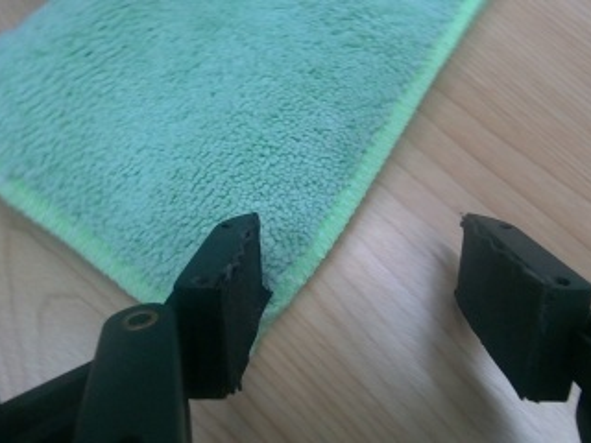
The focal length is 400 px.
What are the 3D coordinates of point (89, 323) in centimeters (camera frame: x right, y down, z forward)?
(-5.6, 2.8, 11.3)

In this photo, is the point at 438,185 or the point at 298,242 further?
the point at 438,185

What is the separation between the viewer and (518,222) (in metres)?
0.111

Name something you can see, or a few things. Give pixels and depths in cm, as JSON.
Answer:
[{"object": "towel", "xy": [192, 130], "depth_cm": 11.1}]

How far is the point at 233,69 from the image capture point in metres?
0.118

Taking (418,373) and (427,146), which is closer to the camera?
(418,373)

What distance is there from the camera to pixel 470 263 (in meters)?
0.086

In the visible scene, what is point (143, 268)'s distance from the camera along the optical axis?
0.324ft

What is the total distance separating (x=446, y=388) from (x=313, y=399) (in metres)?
0.033

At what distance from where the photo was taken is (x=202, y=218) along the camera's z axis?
10.1 centimetres

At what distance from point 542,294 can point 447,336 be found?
0.043 meters

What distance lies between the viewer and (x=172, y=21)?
5.21 inches

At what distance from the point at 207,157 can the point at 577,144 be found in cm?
11.2

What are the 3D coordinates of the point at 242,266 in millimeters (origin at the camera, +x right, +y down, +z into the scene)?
(-10, 9, 77)

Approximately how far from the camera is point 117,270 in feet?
0.329

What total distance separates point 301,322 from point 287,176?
0.039 metres

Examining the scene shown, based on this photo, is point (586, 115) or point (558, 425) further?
point (586, 115)

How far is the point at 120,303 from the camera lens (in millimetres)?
102
